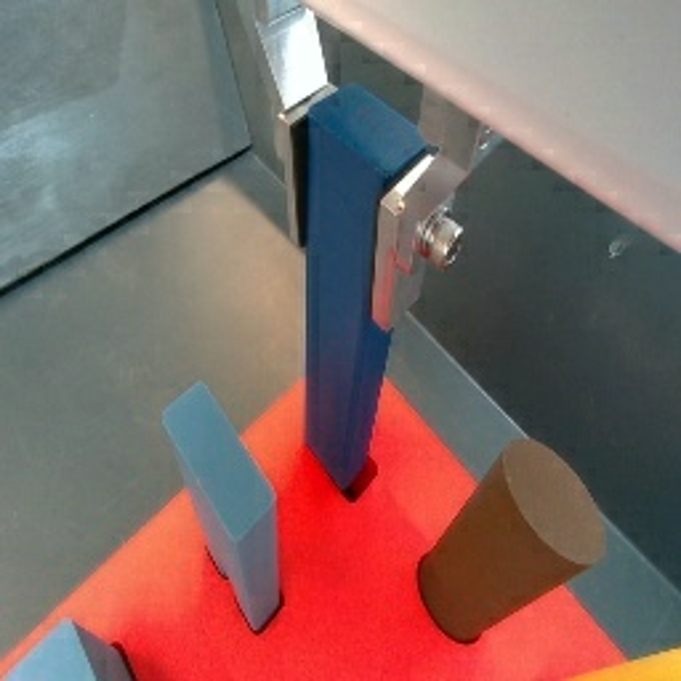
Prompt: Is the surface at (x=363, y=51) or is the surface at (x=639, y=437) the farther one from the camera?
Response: The surface at (x=363, y=51).

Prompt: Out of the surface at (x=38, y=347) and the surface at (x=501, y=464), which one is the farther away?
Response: The surface at (x=38, y=347).

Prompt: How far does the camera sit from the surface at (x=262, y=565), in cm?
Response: 14.1 cm.

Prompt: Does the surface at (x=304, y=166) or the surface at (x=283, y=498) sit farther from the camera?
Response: The surface at (x=283, y=498).

